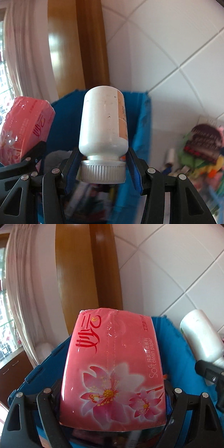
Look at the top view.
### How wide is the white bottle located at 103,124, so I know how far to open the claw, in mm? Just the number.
47

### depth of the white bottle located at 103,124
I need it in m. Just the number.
0.101

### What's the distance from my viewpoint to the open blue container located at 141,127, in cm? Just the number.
24.7

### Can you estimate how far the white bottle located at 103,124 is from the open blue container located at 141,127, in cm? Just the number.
17.1

